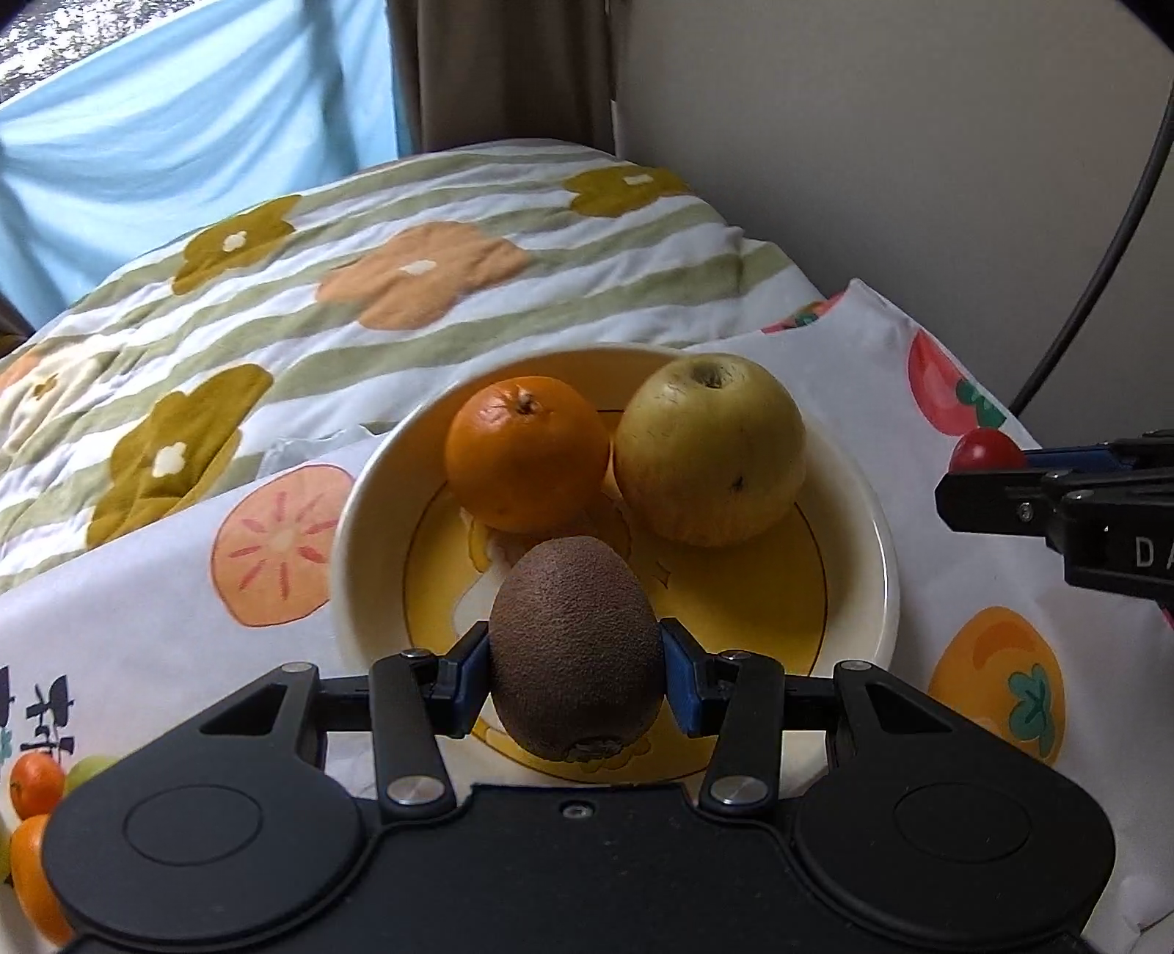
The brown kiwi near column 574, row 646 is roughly 4 centimeters across.
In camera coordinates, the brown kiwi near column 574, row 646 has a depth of 12 centimeters.
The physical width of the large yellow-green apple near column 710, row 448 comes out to 7 centimeters.
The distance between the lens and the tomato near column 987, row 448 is 13 centimeters.
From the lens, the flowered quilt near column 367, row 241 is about 74 centimeters away.
